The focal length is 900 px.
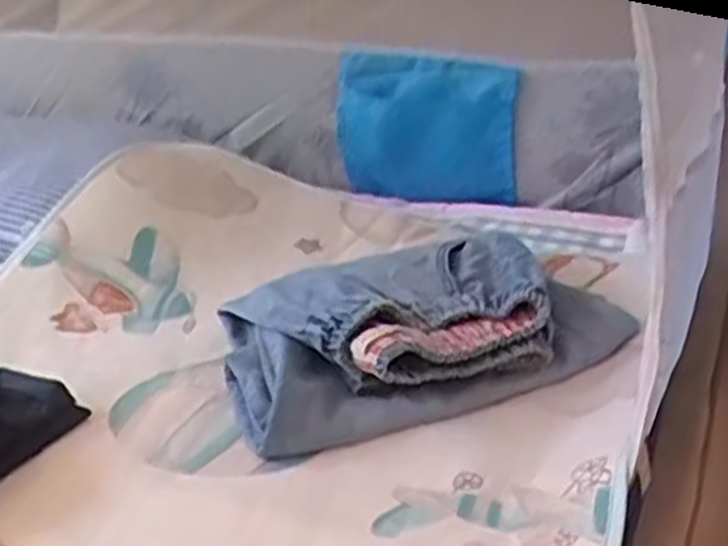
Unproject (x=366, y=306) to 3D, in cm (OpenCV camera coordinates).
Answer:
(0.2, 2.5, 68.8)

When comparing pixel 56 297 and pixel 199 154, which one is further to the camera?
pixel 199 154

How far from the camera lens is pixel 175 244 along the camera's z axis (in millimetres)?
919

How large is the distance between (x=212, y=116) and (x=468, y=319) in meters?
0.586

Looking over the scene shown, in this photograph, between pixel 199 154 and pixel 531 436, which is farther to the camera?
pixel 199 154

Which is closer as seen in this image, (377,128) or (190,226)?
(190,226)

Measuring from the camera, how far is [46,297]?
0.872 metres

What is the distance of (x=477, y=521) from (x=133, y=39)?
81.8cm

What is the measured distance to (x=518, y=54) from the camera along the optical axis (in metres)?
0.913

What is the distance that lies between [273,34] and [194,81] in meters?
0.162

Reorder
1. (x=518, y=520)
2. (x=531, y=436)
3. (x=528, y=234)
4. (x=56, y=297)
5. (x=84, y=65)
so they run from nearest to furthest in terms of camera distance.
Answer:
(x=518, y=520) < (x=531, y=436) < (x=56, y=297) < (x=528, y=234) < (x=84, y=65)

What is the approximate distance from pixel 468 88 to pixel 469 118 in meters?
0.033

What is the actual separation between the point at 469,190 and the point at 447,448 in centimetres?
48.5

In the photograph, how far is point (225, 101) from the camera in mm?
1136

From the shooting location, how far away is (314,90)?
1.050 m

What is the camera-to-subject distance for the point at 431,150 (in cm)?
103.7

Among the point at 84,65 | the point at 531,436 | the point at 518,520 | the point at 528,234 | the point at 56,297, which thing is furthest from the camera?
the point at 84,65

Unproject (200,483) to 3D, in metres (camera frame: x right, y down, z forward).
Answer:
(-0.111, 0.144, 0.619)

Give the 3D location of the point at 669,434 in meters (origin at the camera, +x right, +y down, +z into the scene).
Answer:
(0.282, 0.149, 0.818)

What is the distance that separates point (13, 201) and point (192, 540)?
56.3cm

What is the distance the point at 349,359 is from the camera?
67.6 cm

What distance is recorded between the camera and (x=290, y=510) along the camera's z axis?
58.6 centimetres

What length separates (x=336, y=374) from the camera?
71.0cm
